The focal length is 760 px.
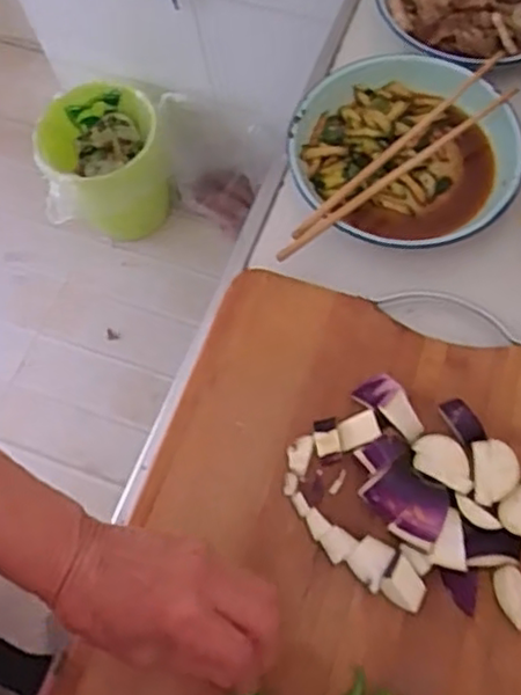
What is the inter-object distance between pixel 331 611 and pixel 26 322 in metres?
1.022

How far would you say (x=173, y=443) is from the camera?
54.0 cm

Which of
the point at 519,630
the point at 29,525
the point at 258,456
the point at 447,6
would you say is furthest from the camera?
the point at 447,6

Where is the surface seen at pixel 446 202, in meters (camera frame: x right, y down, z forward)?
(0.150, -0.117, 0.595)

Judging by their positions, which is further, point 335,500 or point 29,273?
point 29,273

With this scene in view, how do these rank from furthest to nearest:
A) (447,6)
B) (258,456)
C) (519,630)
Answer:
(447,6) > (258,456) > (519,630)

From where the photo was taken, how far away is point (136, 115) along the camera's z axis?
127.2 centimetres

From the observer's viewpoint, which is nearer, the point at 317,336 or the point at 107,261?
the point at 317,336

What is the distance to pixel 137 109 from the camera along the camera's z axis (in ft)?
4.135

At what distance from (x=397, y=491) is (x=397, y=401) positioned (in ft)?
0.185

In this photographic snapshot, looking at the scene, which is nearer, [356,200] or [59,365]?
[356,200]

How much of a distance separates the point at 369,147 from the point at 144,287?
2.713ft

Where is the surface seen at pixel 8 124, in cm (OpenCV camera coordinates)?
(-48.9, -43.4, 147.1)

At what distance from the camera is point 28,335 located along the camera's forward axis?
137.2 centimetres

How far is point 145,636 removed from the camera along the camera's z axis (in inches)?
16.27

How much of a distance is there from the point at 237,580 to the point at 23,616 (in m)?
0.230

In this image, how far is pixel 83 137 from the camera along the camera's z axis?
1.315 meters

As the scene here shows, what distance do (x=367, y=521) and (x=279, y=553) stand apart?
5.9 cm

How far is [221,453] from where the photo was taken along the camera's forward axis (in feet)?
1.722

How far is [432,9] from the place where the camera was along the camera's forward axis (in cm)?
64.7

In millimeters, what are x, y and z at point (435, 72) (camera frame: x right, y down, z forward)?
(150, -234, 618)

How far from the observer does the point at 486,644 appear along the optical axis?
1.547 feet

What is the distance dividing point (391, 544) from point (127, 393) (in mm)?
884
